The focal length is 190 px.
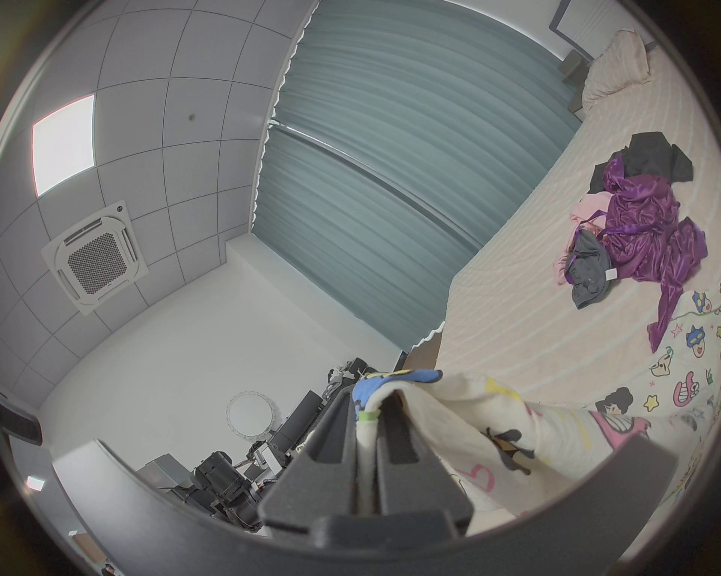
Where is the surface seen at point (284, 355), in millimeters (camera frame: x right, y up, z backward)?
(-922, -825, -2215)

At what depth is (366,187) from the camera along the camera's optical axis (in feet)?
5.483

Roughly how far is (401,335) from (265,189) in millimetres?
2587

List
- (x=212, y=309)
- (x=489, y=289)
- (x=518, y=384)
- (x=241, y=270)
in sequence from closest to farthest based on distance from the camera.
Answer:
(x=518, y=384) → (x=489, y=289) → (x=212, y=309) → (x=241, y=270)

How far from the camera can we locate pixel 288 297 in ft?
7.588

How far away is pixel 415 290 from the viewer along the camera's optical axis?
200.5 centimetres

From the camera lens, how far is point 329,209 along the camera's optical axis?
1.957 m

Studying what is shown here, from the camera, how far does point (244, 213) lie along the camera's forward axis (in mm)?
2424

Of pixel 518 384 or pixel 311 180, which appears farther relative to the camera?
pixel 311 180

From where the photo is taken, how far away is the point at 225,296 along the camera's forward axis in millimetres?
2346

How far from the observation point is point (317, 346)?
2475 mm

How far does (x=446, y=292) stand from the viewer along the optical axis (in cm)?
185.5

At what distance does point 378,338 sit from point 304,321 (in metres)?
0.977

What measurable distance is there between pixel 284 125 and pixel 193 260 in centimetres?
201.1

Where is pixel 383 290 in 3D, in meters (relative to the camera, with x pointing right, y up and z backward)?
(0.270, -0.030, -2.197)

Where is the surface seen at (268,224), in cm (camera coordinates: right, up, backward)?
(-127.9, 89.6, -248.9)

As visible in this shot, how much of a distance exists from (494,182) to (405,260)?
3.463ft

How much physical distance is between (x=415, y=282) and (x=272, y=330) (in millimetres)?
1840

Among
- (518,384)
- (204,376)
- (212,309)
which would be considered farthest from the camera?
(212,309)

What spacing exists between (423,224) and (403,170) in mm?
491

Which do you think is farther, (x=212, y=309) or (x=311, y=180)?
(x=212, y=309)

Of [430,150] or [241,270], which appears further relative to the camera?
[241,270]

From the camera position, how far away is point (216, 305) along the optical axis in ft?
7.267
